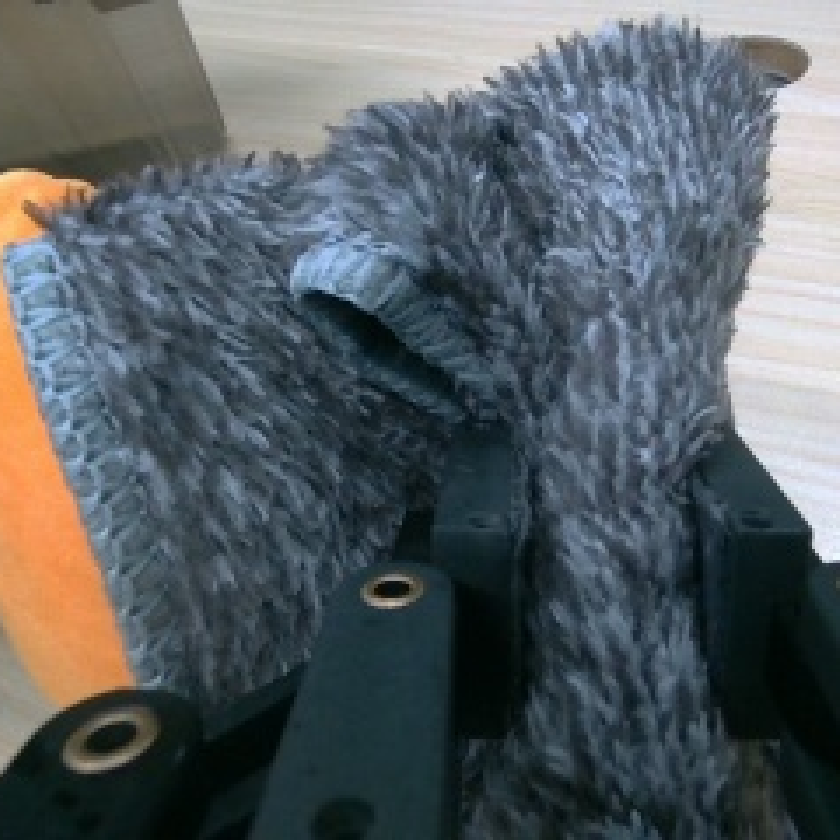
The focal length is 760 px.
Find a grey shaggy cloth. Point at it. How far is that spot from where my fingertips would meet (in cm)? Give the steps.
Where the fingertips would meet: pixel (579, 478), depth ≈ 11.2 cm
Grey shaggy cloth: pixel (509, 236), depth ≈ 9.5 cm
Ahead = object depth − fingertip depth = 9.5 − 11.2 = -1.7 cm
Right of the fingertips ≈ -1.0 cm
Down from the fingertips ≈ -3.1 cm
Straight-line distance = √(ahead² + right² + down²) = √((-1.7)² + (-1.0)² + (-3.1)²) = 3.7 cm
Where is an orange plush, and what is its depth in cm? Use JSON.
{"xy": [43, 579], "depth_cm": 10.4}
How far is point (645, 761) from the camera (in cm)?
7.4
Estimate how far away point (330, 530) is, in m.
0.096
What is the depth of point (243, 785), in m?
0.065
